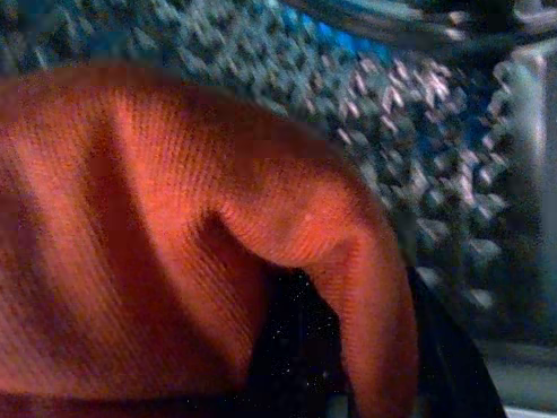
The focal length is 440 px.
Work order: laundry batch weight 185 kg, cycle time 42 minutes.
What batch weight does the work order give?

The work order gives a batch weight of 185 kg.

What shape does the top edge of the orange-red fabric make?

A rounded arch

how far away is the spot at (127,268) from the camera in this shot

Around 0.072 meters

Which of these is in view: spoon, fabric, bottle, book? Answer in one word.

fabric

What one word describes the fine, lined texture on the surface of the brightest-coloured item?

ribbed

Compute the norm of the vector from the red cloth seen at (137,270) to the spot at (76,298).

Around 0.010 meters

